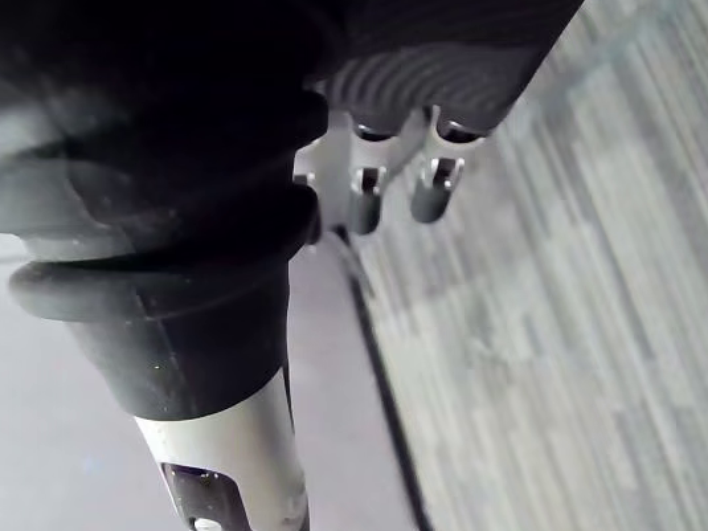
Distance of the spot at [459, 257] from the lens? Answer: 98.2 cm, roughly.
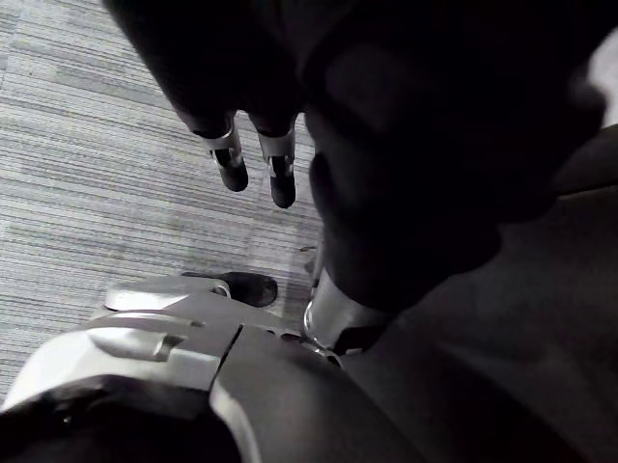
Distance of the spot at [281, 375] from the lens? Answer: 7.4 cm, roughly.
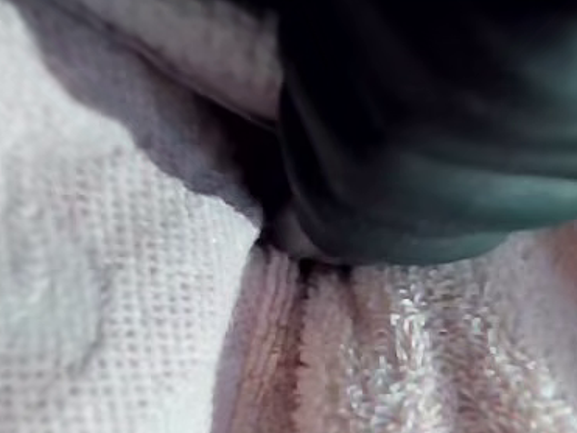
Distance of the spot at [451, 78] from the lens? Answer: 6.7 cm, roughly.
